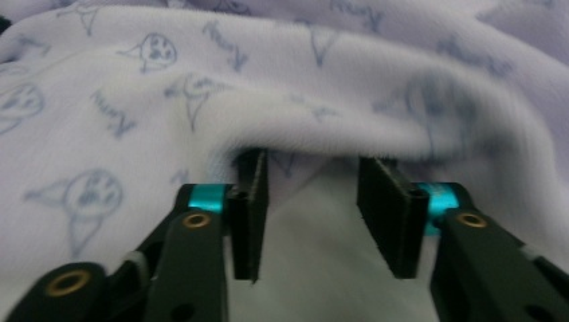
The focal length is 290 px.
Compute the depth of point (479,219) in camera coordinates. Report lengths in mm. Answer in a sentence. Its depth is about 66 millimeters.
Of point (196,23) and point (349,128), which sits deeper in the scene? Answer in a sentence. Point (196,23) is the more distant one.
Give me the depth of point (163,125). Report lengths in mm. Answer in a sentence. Its depth is about 115 millimeters.
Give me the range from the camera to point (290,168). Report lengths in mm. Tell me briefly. 102 millimeters, roughly.
